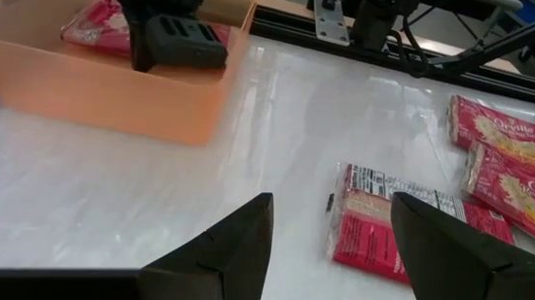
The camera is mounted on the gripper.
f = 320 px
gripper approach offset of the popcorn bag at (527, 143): 11.0 inches
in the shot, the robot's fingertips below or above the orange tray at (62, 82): Below
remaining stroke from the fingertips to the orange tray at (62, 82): 5.3 inches
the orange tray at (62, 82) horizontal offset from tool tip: Left by 7.4 inches
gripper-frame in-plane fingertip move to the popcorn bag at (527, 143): Right by 10.6 inches and down by 2.5 inches
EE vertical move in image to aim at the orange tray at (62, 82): Up
